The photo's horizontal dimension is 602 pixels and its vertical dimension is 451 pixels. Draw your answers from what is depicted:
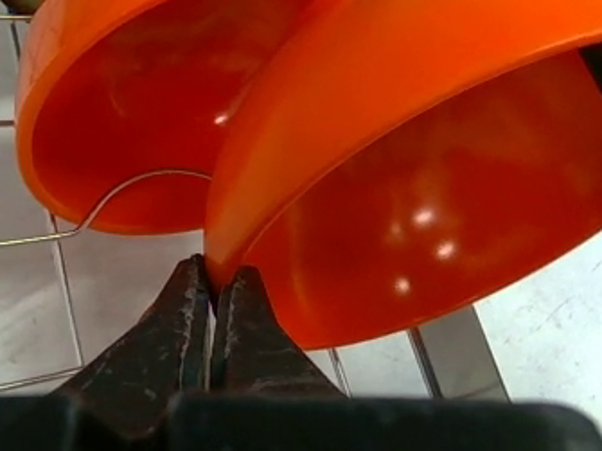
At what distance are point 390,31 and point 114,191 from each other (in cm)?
11.8

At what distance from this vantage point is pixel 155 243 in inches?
10.46

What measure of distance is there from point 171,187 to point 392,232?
0.076 metres

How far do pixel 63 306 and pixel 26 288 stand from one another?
0.046ft

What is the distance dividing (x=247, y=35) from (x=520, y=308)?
219mm

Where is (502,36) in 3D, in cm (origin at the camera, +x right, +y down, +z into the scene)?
(3.0, -2.9, 10.8)

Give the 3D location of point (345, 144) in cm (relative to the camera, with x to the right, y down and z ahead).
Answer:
(0.7, -1.2, 10.6)

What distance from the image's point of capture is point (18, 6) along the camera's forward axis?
213 mm

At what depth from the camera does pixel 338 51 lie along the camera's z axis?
120mm

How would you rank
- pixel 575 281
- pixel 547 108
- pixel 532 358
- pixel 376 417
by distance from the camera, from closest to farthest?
pixel 376 417 → pixel 547 108 → pixel 532 358 → pixel 575 281

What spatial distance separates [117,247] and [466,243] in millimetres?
130

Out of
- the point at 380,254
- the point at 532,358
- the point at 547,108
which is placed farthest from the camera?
the point at 532,358

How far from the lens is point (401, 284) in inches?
7.53

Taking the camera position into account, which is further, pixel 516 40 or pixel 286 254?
pixel 286 254

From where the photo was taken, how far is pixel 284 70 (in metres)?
0.130

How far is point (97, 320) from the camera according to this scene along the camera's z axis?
0.242m

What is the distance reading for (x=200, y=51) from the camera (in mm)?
209

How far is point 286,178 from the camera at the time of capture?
0.112 m

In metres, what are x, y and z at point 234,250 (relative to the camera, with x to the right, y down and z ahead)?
(-0.011, 0.004, 0.120)

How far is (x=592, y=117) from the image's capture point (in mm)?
165

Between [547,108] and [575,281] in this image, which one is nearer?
[547,108]

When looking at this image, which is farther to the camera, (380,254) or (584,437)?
(380,254)
